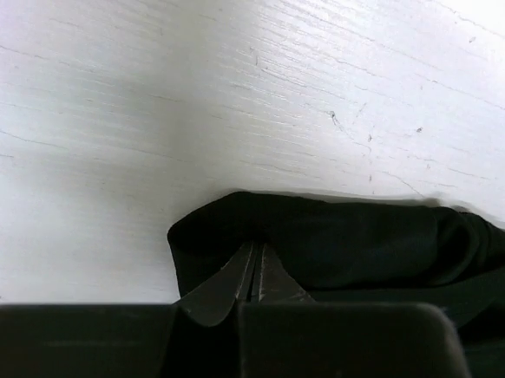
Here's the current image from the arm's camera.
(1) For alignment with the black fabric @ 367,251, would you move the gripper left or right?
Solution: right
